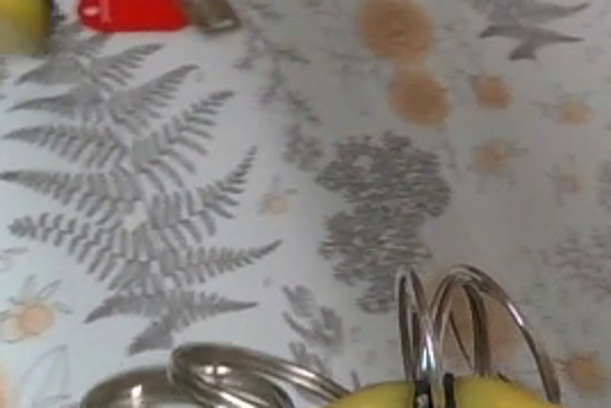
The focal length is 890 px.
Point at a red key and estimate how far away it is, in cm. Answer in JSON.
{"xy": [112, 12], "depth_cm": 38.7}
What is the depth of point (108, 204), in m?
0.343
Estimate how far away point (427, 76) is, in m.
0.431
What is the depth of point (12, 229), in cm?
32.6
